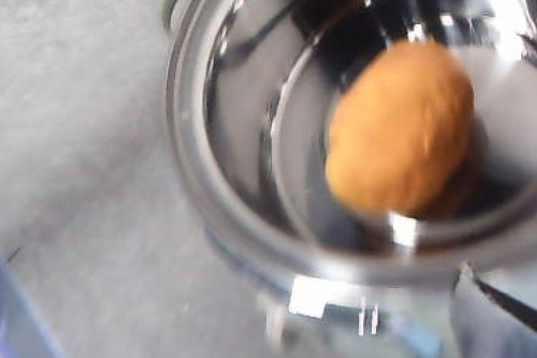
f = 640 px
From this photo, how wide is the golden-brown potato? 6.5 cm
What's the camera depth reading for the golden-brown potato? 29.7 cm
